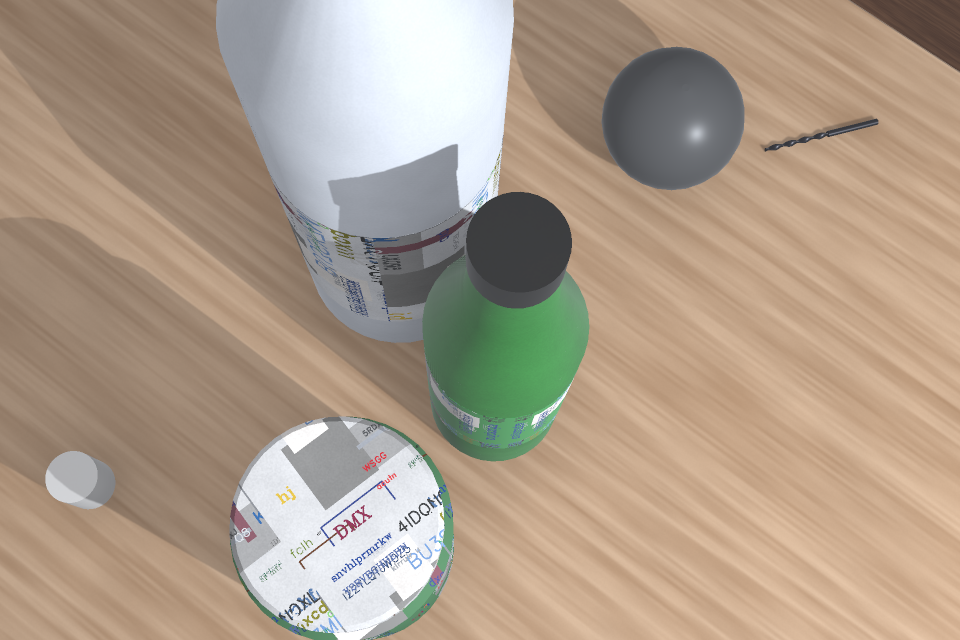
the cap at (80, 480) distance from lens = 0.516 metres
sensor-to-ball at (673, 118) distance = 0.526 metres
the surface at (311, 509) depth = 0.419 metres
